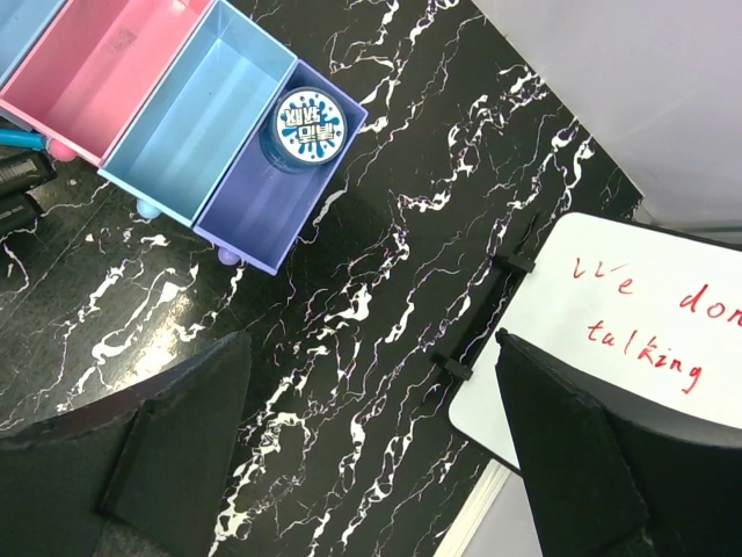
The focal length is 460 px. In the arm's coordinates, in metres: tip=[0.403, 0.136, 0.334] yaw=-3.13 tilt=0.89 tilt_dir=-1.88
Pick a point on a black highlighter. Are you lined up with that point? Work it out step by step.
Black highlighter: pixel (24, 171)
Spot straight below the gripper: (257, 291)
Offset right in the image: about -0.185 m
Offset up in the image: about 0.105 m
Image right, in the arm's axes = (cos(yaw), sin(yaw)) = (cos(-3.13), sin(-3.13)) = (-1.000, -0.012)
Image up, in the arm's axes = (-sin(yaw), cos(yaw)) = (0.012, -1.000)
Move = offset right * image right + offset up * image up = -0.185 * (-1.000, -0.012) + 0.105 * (0.012, -1.000) = (0.186, -0.103) m
Target = tip + move = (0.403, 0.136) + (0.186, -0.103) = (0.589, 0.033) m
Distance to move = sqrt(0.186^2 + (-0.103)^2) = 0.213 m
Lined up (within 0.02 m)? 0.213 >= 0.02, so no
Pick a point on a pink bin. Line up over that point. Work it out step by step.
Pink bin: pixel (101, 57)
Spot straight below the gripper: (257, 291)
Offset right in the image: about -0.128 m
Offset up in the image: about 0.205 m
Image right, in the arm's axes = (cos(yaw), sin(yaw)) = (cos(-3.13), sin(-3.13)) = (-1.000, -0.012)
Image up, in the arm's axes = (-sin(yaw), cos(yaw)) = (0.012, -1.000)
Move = offset right * image right + offset up * image up = -0.128 * (-1.000, -0.012) + 0.205 * (0.012, -1.000) = (0.130, -0.203) m
Target = tip + move = (0.403, 0.136) + (0.130, -0.203) = (0.533, -0.067) m
Distance to move = sqrt(0.130^2 + (-0.203)^2) = 0.241 m
Lined up before moving (within 0.02 m)? 0.241 >= 0.02, so no
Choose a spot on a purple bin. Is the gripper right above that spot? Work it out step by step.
Purple bin: pixel (256, 214)
Spot straight below the gripper: (257, 291)
Offset right in the image: about 0.001 m
Offset up in the image: about 0.075 m
Image right, in the arm's axes = (cos(yaw), sin(yaw)) = (cos(-3.13), sin(-3.13)) = (-1.000, -0.012)
Image up, in the arm's axes = (-sin(yaw), cos(yaw)) = (0.012, -1.000)
Move = offset right * image right + offset up * image up = 0.001 * (-1.000, -0.012) + 0.075 * (0.012, -1.000) = (0.000, -0.075) m
Target = tip + move = (0.403, 0.136) + (0.000, -0.075) = (0.403, 0.061) m
Distance to move = sqrt(0.000^2 + (-0.075)^2) = 0.075 m
Lined up (within 0.02 m)? 0.075 >= 0.02, so no
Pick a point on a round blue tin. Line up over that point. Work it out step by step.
Round blue tin: pixel (305, 132)
Spot straight below the gripper: (257, 291)
Offset right in the image: about 0.034 m
Offset up in the image: about 0.137 m
Image right, in the arm's axes = (cos(yaw), sin(yaw)) = (cos(-3.13), sin(-3.13)) = (-1.000, -0.012)
Image up, in the arm's axes = (-sin(yaw), cos(yaw)) = (0.012, -1.000)
Move = offset right * image right + offset up * image up = 0.034 * (-1.000, -0.012) + 0.137 * (0.012, -1.000) = (-0.032, -0.137) m
Target = tip + move = (0.403, 0.136) + (-0.032, -0.137) = (0.371, -0.001) m
Distance to move = sqrt((-0.032)^2 + (-0.137)^2) = 0.141 m
Lined up before moving (within 0.02 m)? 0.141 >= 0.02, so no
